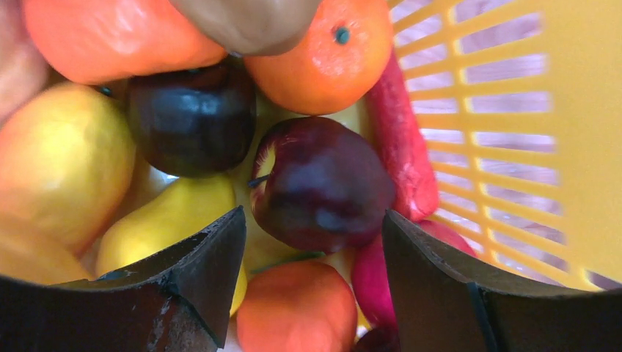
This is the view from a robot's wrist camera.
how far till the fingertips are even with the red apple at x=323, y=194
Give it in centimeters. 0.7 centimeters
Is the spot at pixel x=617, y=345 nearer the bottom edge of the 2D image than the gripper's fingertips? yes
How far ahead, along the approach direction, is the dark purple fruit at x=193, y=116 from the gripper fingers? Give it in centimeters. 2.7 centimeters
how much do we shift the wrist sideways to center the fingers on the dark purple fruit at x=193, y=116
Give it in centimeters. 5.2 centimeters to the left
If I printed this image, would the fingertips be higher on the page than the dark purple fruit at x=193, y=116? no
